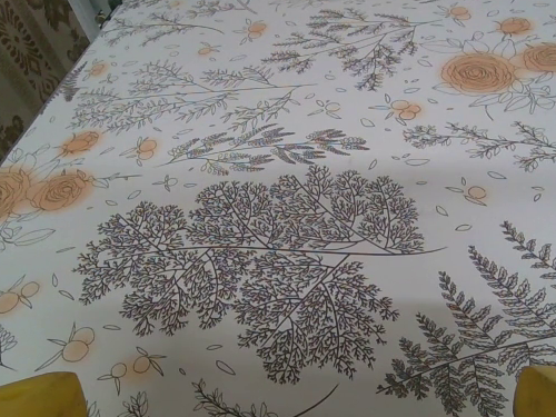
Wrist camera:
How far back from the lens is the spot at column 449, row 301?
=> ~6.3 in
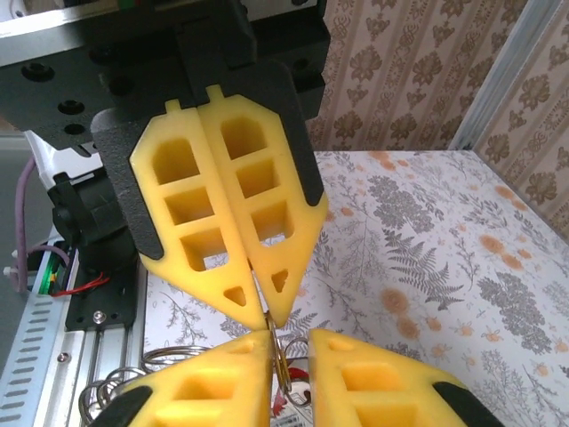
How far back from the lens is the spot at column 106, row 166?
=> ~3.4 in
